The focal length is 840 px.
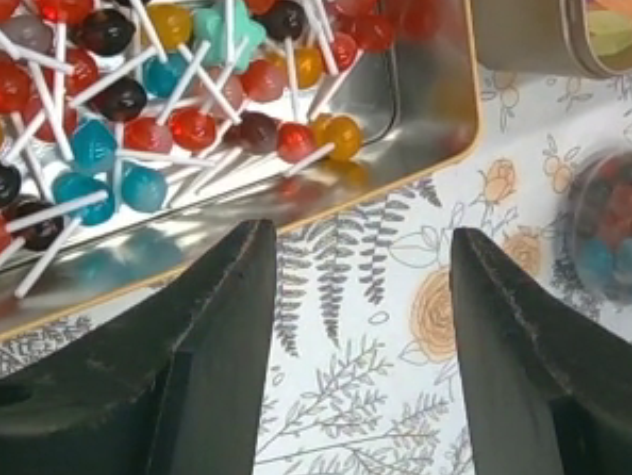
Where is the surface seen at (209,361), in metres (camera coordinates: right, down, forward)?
(-0.011, 0.013, 0.093)

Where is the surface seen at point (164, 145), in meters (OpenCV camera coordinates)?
(-0.045, -0.028, 0.250)

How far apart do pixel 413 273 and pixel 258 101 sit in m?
0.105

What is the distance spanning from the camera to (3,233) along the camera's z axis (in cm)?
23.0

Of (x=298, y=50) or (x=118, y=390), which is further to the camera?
(x=298, y=50)

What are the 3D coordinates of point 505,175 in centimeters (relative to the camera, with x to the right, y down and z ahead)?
(8.0, -2.6, 34.6)

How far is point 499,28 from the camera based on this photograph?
0.301m

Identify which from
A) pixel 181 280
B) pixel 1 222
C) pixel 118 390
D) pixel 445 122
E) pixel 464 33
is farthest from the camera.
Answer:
pixel 445 122

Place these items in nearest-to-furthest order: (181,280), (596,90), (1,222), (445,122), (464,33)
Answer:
(181,280), (1,222), (464,33), (445,122), (596,90)

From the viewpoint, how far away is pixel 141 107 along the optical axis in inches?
9.58

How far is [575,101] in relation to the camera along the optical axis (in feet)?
1.181

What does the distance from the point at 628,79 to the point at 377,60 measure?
0.490 ft

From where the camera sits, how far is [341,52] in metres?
0.275

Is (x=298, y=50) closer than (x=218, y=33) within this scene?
No

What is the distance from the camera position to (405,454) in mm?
350

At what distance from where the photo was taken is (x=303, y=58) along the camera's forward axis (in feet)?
0.867

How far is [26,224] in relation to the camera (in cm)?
23.0

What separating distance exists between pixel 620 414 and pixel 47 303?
0.594 ft

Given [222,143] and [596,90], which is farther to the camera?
[596,90]

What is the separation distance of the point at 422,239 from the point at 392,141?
0.046m

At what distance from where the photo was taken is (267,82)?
0.857 ft

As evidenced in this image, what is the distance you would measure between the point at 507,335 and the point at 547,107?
0.278m

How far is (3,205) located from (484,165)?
7.43 inches
